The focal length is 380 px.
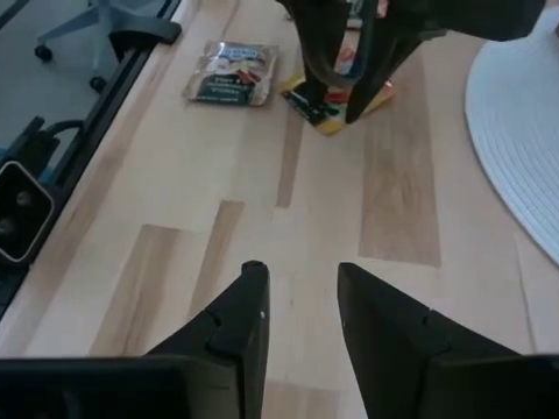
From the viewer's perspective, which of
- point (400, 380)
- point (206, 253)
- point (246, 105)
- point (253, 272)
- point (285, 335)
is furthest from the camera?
point (246, 105)

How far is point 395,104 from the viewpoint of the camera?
11.36 inches

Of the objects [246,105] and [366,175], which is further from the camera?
[246,105]

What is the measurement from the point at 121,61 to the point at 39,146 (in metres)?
0.129

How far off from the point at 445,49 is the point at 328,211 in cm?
20.0

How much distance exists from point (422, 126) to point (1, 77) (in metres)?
1.955

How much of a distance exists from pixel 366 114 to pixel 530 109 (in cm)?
12.2

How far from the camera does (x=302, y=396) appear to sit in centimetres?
17.6

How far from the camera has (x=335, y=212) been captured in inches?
9.20

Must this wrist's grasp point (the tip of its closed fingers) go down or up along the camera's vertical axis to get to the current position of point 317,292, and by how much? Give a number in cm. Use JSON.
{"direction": "down", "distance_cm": 2.6}

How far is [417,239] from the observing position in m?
0.224

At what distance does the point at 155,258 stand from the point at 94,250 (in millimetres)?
37

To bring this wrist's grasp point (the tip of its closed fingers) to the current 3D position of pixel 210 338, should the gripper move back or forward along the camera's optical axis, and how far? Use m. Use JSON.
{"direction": "back", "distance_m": 0.046}

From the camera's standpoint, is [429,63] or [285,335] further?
[429,63]

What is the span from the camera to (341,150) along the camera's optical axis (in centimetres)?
26.2

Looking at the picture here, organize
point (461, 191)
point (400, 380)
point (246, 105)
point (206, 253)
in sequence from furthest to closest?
point (246, 105)
point (461, 191)
point (206, 253)
point (400, 380)

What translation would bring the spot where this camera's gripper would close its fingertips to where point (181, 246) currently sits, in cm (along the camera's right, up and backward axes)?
(-6.5, -0.2, -11.0)

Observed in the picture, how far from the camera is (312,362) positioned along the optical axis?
185mm

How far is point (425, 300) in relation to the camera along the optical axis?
0.203m

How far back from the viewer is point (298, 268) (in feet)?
0.697

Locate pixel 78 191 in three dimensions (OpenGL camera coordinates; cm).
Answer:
(-13.1, 1.2, -24.1)

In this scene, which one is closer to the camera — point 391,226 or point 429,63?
point 391,226

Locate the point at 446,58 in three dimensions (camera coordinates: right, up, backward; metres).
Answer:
(0.140, 0.126, -0.320)

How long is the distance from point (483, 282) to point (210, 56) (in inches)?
10.43

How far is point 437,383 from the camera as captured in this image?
5.6 centimetres

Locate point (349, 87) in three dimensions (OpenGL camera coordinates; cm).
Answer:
(4.8, 8.4, -26.3)

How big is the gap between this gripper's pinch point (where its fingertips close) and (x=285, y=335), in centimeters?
9.4
